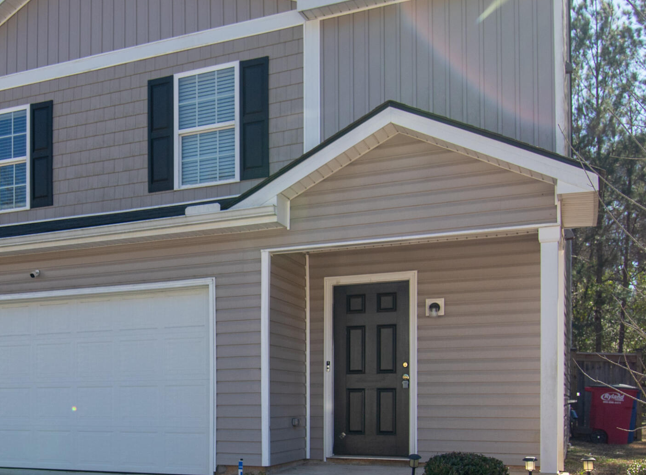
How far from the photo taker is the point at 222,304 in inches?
362

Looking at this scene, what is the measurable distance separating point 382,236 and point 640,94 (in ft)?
52.4

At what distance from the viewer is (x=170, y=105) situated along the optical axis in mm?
10930

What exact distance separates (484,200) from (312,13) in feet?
11.6

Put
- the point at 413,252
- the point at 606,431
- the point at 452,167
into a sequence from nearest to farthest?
1. the point at 452,167
2. the point at 413,252
3. the point at 606,431

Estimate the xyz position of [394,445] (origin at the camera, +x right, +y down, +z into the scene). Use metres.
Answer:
(0.85, 2.53, 9.93)

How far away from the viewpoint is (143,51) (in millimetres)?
11227

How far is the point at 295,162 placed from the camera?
351 inches

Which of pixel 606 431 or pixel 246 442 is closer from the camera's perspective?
pixel 246 442

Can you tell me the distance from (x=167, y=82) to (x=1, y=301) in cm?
366

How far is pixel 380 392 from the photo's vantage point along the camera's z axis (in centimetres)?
1008

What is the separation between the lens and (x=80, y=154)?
1137 centimetres

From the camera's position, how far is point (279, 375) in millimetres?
9297

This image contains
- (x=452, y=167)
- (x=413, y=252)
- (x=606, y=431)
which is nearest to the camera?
(x=452, y=167)

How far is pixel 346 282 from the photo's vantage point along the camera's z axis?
10.3 meters

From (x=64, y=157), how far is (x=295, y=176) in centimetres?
426

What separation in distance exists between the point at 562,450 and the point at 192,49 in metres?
6.75

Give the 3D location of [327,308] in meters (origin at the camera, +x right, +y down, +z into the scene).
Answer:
(0.04, 0.90, 10.27)

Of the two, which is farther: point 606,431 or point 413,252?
point 606,431

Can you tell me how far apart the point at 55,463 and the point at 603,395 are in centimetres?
951

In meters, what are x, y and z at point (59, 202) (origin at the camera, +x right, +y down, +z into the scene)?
(-3.73, -0.50, 11.30)

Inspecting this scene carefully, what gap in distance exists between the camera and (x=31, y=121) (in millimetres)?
11748

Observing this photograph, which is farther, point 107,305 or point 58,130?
point 58,130
